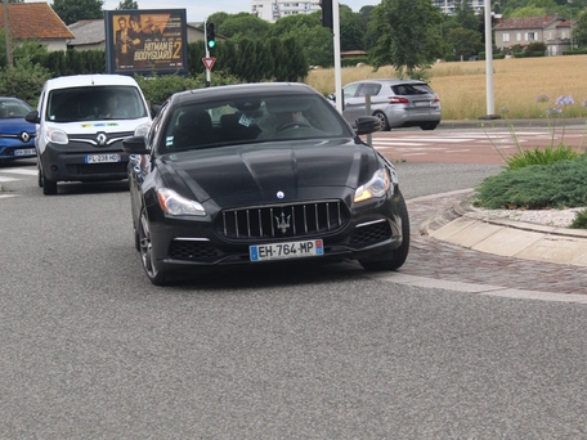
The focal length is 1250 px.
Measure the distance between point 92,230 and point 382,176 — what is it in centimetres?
529

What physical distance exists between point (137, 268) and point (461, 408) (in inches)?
214

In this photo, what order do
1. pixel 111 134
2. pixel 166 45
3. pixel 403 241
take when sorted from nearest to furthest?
1. pixel 403 241
2. pixel 111 134
3. pixel 166 45

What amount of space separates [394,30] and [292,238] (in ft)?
122

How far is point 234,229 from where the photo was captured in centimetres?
870

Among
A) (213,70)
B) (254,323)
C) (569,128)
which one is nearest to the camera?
(254,323)

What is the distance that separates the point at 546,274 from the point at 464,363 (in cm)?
295

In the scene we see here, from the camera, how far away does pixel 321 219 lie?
8776mm

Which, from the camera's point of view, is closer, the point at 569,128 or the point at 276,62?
the point at 569,128

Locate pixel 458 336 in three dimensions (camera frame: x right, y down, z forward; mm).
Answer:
(922, 649, 6969)

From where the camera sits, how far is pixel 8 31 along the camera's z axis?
6422cm

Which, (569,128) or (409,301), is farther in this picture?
(569,128)

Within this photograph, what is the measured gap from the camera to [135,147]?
10.4 metres

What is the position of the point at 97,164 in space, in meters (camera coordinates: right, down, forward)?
(-2.94, -0.84, 18.69)

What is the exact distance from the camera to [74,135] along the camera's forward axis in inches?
739

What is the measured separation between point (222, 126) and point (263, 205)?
1719mm

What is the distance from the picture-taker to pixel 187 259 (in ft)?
29.1

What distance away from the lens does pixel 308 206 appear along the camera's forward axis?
8742mm

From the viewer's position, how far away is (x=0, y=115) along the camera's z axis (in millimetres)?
26718

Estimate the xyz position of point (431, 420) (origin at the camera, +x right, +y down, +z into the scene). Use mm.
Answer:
(581, 840, 5255)

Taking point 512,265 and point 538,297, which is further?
point 512,265

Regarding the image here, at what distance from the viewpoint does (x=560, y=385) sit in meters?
5.76

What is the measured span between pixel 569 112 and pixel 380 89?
6029 millimetres
